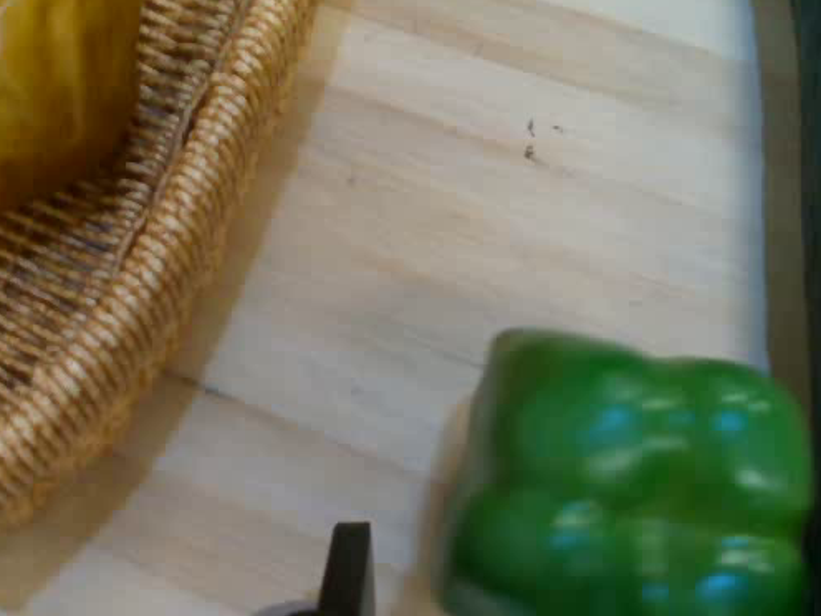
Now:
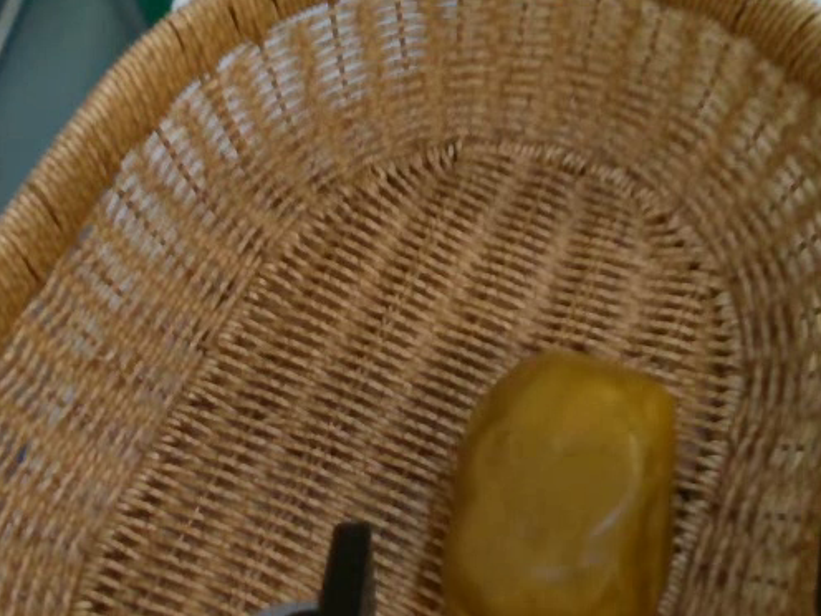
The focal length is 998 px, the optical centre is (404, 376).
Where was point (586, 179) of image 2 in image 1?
out of view
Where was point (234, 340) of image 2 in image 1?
out of view
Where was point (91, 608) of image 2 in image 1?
out of view
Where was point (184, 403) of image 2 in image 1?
out of view
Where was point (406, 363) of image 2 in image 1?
out of view
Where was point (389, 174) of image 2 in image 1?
out of view
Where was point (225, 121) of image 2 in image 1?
out of view
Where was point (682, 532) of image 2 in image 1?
[179, 94]
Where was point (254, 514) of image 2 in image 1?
out of view
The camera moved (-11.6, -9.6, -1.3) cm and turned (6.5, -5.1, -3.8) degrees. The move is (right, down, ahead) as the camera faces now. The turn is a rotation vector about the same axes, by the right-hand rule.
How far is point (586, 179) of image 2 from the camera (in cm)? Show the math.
Match in image 1: out of view, so can't triangulate
Depth ≈ 36.3 cm
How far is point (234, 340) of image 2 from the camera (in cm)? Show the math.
Match in image 1: out of view, so can't triangulate
Depth ≈ 34.8 cm
